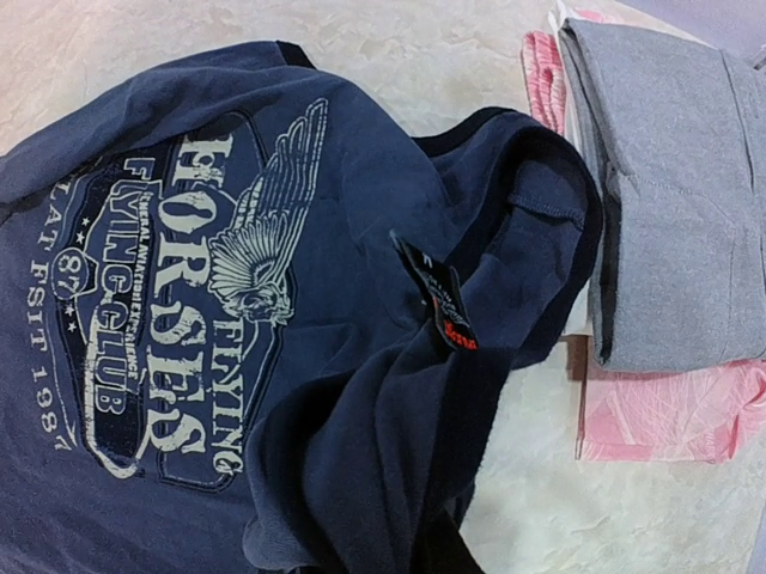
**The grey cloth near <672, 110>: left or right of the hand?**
Confirmed: right.

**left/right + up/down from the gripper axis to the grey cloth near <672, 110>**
The gripper should go 15.9 centimeters to the right and 10.3 centimeters up.

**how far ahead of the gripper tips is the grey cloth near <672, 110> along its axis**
Looks like 13.5 centimeters.

